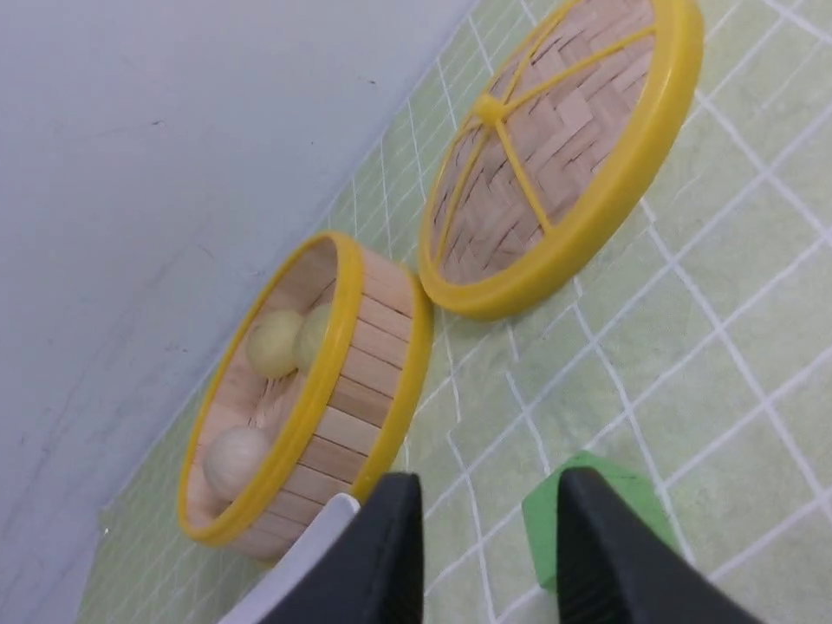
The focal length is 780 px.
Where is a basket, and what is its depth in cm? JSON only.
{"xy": [343, 406], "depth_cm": 44.7}
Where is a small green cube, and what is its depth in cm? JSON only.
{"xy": [543, 534], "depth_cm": 27.0}
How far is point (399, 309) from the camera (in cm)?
49.1
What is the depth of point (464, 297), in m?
0.443
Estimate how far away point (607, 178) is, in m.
0.372
